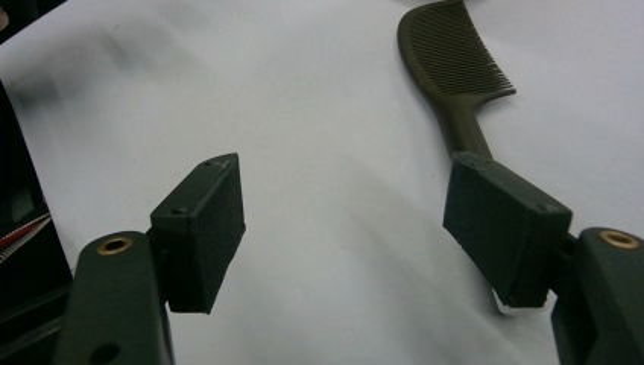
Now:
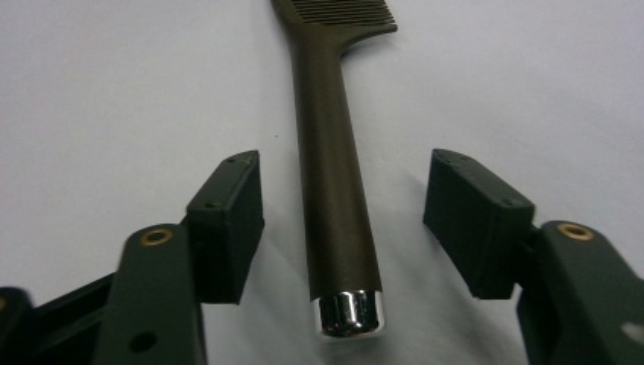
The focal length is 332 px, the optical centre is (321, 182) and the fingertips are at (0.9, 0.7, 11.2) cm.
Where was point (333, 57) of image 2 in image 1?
[473, 118]
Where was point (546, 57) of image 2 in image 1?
out of view
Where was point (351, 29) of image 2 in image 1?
[481, 94]
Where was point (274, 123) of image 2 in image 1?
[428, 167]
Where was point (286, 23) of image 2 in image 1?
[427, 93]
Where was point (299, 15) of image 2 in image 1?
[440, 88]
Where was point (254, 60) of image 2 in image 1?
[403, 120]
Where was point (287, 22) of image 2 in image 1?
[428, 92]
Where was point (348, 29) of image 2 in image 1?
[478, 94]
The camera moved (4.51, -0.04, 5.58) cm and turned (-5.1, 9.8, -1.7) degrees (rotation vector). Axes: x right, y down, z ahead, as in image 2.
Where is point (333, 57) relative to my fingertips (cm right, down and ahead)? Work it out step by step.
Match in image 1: (473, 118)
Lens distortion: small
Without the rotation = (473, 118) rotated by (5.1, -9.8, 1.7) degrees = (413, 95)
Shift in x = 413 − 333 = 80 px
Pixels from centre = 413 − 321 = 92 px
Depth = (focal length × move right − pixels from centre × move ahead) / shift = (332 × 4.51 − 92 × 5.58) / 80 = (1497.32 − 513.36) / 80 = 983.96 / 80 = 12.3 cm
Right of the camera = (x − centre x) × depth / focal length = (333 − 321) × 12.3 / 332 = 0.4 cm
Down from the camera = (y − centre y) × depth / focal length = (57 − 182) × 12.3 / 332 = -4.6 cm
From the fingertips = (right, down, depth) − fingertips = (0.4, -4.6, 12.3) − (0.9, 0.7, 11.2) = (-0.5, -5.3, 1.1) cm
Between the fingers? no
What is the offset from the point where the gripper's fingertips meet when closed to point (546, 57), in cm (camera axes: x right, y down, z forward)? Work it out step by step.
Match in image 1: out of view, so can't triangulate
Estimated depth ≈ 13.0 cm
Right of the camera = (x − centre x) × depth / focal length = (546 − 321) × 13.0 / 332 = 8.8 cm
Down from the camera = (y − centre y) × depth / focal length = (57 − 182) × 13.0 / 332 = -4.9 cm
From the fingertips = (right, down, depth) − fingertips = (8.8, -4.9, 13.0) − (0.9, 0.7, 11.2) = (7.9, -5.6, 1.8) cm
Between the fingers? no
